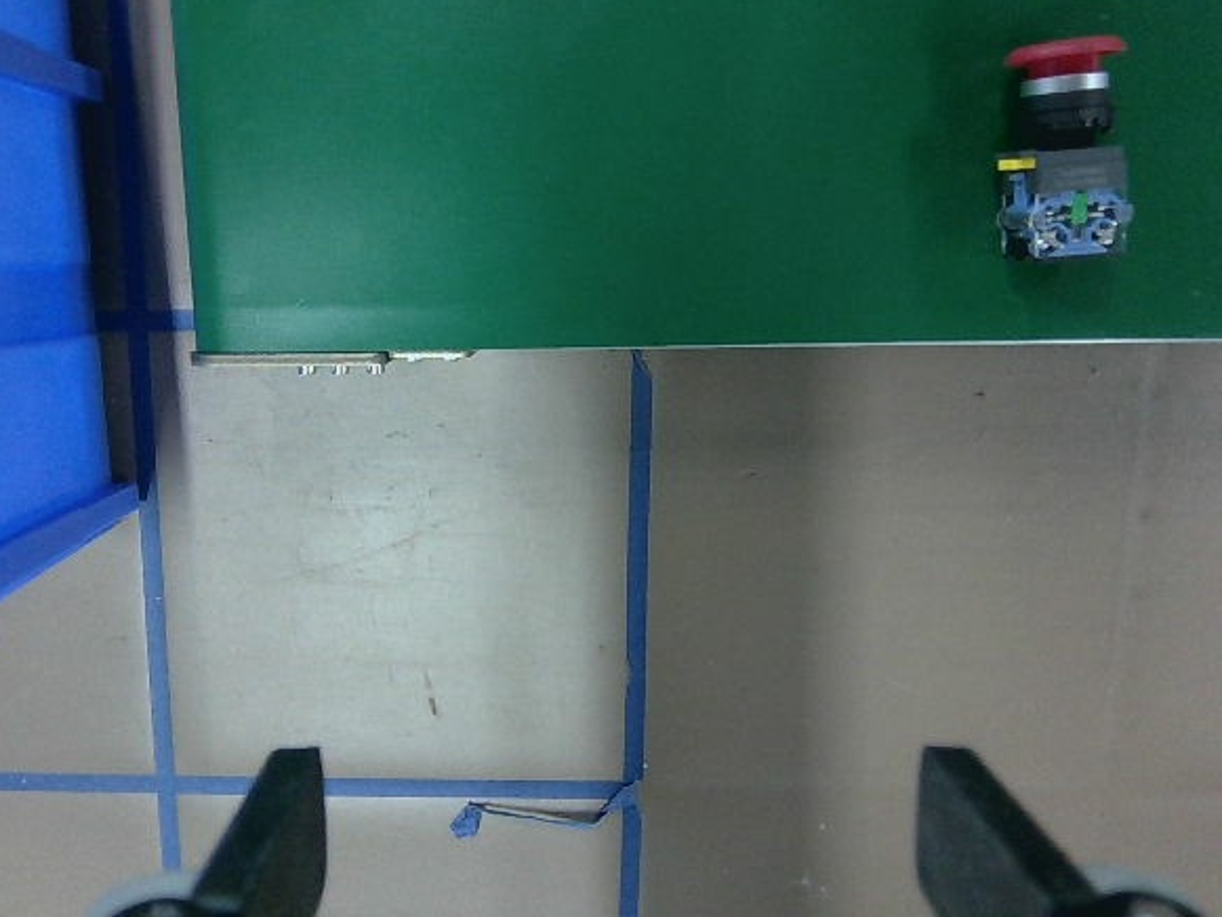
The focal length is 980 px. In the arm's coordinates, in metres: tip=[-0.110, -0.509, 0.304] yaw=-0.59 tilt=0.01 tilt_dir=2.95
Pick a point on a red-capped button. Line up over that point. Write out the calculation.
Red-capped button: pixel (1075, 55)
Going straight down, the gripper lands at: (591, 459)
Error right in the image ≈ 0.179 m
Error up in the image ≈ 0.162 m
Image right, in the arm's axes = (cos(yaw), sin(yaw)) = (cos(-0.59), sin(-0.59)) = (0.831, -0.556)
Image up, in the arm's axes = (-sin(yaw), cos(yaw)) = (0.556, 0.831)
Move = error right × image right + error up × image up = 0.179 × (0.831, -0.556) + 0.162 × (0.556, 0.831) = (0.239, 0.035) m
New position = tip + move = (-0.110, -0.509) + (0.239, 0.035) = (0.129, -0.474) m
Distance to move = √(0.239² + 0.035²) = 0.242 m
Already lined up (within 0.02 m)? 0.242 ≥ 0.02, so no
